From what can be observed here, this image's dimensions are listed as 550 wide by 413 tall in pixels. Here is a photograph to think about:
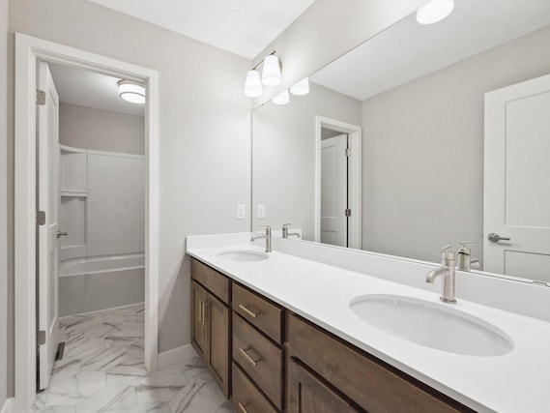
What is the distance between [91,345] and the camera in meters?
2.15

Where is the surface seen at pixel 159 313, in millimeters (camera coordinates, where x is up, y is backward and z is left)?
(-758, -1863, 813)

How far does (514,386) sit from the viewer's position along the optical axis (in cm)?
50

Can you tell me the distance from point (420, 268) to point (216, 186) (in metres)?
1.51

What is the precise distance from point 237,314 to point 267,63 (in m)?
1.64

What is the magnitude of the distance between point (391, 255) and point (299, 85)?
124 cm

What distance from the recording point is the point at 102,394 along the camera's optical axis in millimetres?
1578

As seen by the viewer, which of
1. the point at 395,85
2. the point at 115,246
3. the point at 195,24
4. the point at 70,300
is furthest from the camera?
the point at 115,246

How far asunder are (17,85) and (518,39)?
87.4 inches

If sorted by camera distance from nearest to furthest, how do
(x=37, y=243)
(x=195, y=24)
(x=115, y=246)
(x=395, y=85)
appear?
(x=395, y=85)
(x=37, y=243)
(x=195, y=24)
(x=115, y=246)

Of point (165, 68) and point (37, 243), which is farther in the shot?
point (165, 68)

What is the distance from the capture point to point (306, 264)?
60.9 inches

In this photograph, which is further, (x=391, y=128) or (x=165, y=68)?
(x=165, y=68)

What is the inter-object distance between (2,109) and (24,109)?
0.12 metres

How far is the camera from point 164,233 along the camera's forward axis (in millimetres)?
1870

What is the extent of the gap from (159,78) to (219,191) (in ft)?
2.96

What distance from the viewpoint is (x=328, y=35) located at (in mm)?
1575

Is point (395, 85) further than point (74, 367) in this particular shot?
No

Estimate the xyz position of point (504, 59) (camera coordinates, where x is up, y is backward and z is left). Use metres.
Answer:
(0.48, -0.89, -0.75)

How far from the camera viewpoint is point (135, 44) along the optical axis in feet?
5.79

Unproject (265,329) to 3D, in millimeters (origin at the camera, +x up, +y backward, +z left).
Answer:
(-483, -1047, 39)

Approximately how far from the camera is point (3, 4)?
1318mm

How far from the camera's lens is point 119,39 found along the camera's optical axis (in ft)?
5.60
